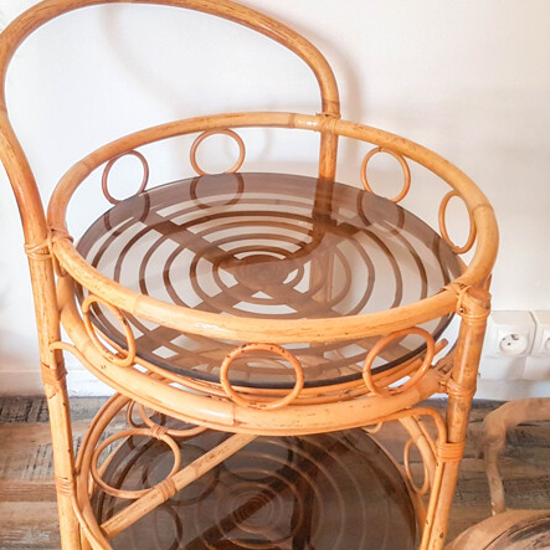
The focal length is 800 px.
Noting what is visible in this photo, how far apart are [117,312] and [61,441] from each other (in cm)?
26

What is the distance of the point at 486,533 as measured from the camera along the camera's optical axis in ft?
3.64

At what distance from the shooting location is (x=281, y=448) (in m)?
1.28

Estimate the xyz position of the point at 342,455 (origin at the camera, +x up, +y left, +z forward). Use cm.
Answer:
(-28, -10, 125)

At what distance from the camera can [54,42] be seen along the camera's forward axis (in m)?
1.18

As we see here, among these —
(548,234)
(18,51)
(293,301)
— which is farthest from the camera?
(548,234)

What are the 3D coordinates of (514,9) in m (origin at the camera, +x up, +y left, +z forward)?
(0.39, -0.35, 1.20)

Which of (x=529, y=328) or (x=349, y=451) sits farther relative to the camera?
(x=529, y=328)

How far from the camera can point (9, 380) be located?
4.95 feet

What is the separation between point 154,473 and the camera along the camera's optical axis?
4.00 ft

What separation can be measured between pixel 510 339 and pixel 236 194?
65cm

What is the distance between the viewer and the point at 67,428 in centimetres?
98

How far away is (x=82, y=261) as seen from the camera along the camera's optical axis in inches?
32.3

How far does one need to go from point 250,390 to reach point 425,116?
2.15ft

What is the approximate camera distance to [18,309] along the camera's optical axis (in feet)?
4.71

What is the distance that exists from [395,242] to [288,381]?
286 mm

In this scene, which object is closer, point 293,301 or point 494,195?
point 293,301

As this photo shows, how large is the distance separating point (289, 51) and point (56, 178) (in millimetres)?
434

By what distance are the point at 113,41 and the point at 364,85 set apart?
0.39m

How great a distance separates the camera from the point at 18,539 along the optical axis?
1281 millimetres

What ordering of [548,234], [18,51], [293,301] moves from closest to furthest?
[293,301], [18,51], [548,234]

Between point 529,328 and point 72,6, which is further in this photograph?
point 529,328

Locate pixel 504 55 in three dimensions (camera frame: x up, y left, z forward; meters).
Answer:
(0.34, -0.35, 1.24)
